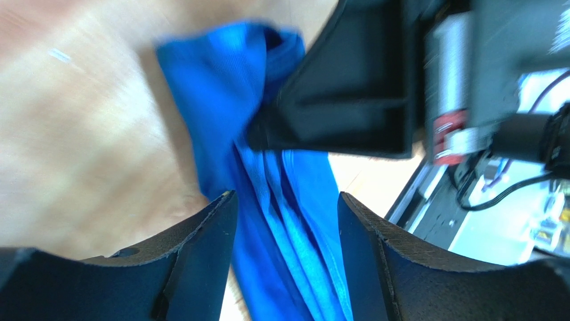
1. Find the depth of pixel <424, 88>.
approximately 9.8 centimetres
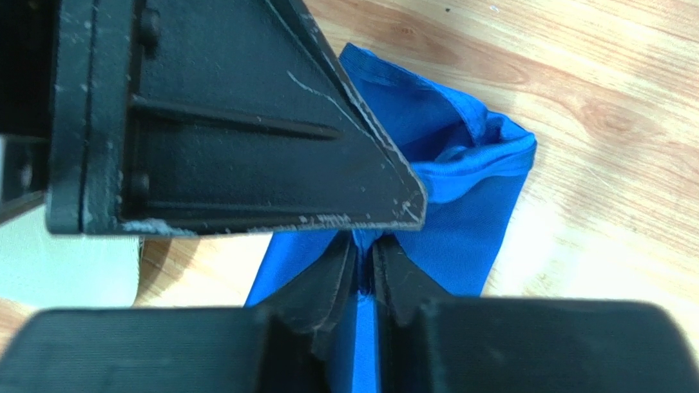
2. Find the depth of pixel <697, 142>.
approximately 14.4 centimetres
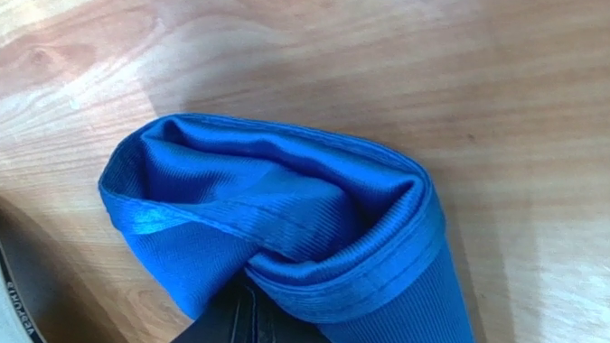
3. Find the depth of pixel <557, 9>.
approximately 8.3 centimetres
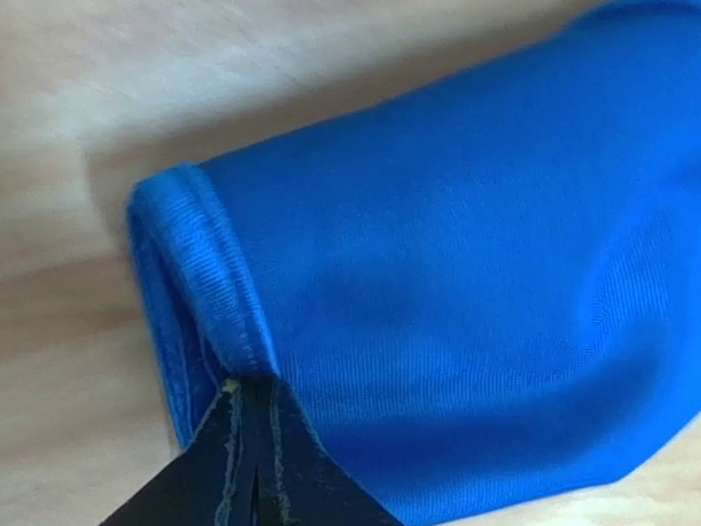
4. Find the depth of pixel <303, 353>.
approximately 14.4 centimetres
